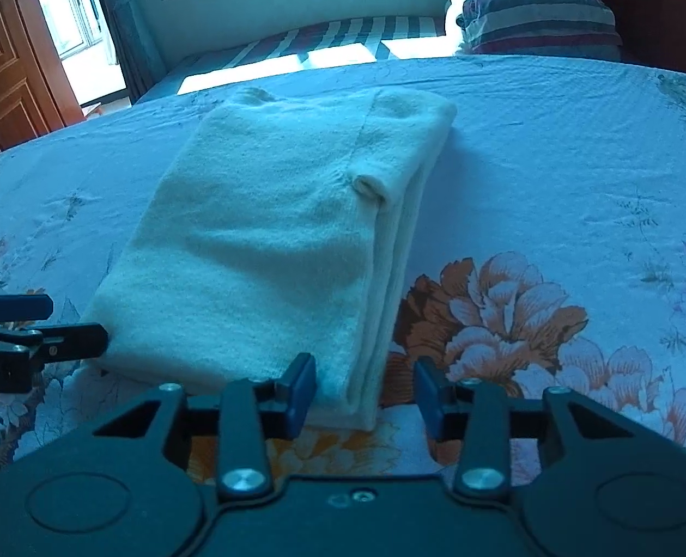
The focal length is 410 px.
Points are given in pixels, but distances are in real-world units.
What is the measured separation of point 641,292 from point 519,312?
0.247 feet

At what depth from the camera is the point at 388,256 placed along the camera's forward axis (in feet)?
0.654

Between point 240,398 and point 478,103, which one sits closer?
point 240,398

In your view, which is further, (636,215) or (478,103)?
(478,103)

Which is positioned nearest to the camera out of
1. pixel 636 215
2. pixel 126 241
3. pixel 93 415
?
pixel 93 415

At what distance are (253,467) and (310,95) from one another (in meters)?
0.433

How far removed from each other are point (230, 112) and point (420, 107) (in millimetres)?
153

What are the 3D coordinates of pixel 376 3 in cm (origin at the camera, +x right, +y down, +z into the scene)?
(13.7, -127.3, 156.3)

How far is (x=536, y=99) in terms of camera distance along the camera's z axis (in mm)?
337

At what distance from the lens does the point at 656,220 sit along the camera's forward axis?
208 millimetres

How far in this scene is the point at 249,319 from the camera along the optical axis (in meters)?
0.189

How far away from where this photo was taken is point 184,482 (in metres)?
0.056

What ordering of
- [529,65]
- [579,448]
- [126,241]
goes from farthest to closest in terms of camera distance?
[529,65] > [126,241] > [579,448]

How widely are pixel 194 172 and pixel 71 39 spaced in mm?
4924

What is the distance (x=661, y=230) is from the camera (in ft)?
0.662

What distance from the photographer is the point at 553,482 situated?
0.052 metres

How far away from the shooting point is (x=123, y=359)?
185 millimetres

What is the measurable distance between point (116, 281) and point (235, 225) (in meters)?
0.083

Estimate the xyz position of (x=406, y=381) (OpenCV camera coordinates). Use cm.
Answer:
(2.8, 4.7, 17.7)

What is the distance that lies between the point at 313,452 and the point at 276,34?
80.42 inches

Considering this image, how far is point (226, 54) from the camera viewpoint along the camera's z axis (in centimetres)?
166.2

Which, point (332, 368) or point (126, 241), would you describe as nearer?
point (332, 368)

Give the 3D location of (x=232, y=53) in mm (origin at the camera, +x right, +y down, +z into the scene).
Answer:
(-534, -1050, 1648)
